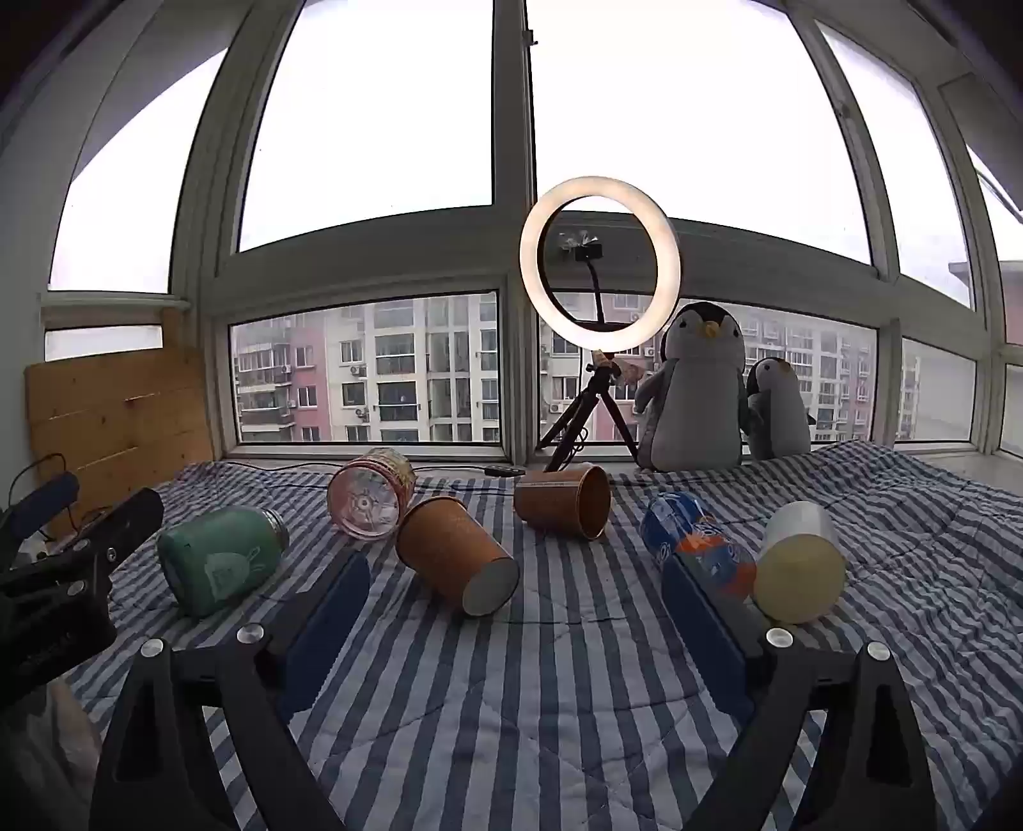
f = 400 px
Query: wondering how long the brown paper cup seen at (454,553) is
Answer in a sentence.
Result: Along its longest axis, the brown paper cup seen at (454,553) measures 0.104 meters.
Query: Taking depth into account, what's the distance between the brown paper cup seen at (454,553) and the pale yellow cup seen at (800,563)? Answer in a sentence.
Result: From the brown paper cup seen at (454,553) to the pale yellow cup seen at (800,563) it is 0.247 meters.
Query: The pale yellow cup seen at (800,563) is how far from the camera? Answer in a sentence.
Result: The range from the camera to the pale yellow cup seen at (800,563) is 0.212 meters.
